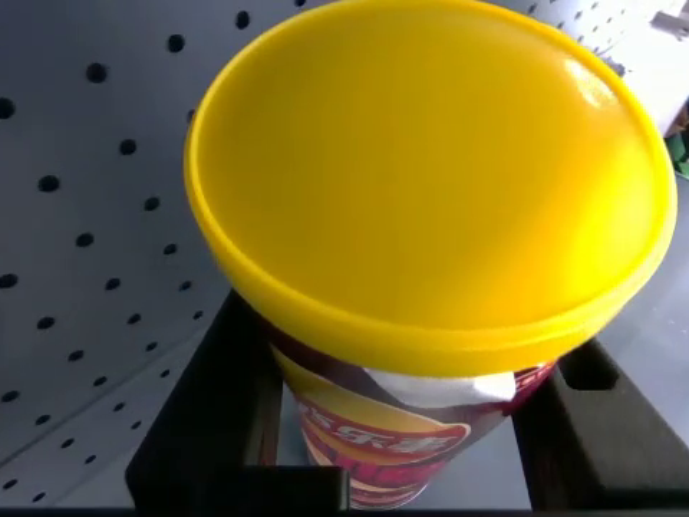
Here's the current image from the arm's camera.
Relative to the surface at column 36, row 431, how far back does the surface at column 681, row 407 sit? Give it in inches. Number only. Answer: 1.4
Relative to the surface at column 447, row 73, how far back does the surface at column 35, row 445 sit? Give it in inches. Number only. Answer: 6.0
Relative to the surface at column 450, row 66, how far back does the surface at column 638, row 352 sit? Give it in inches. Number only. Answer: 8.2
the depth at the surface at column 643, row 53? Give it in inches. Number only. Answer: 19.2
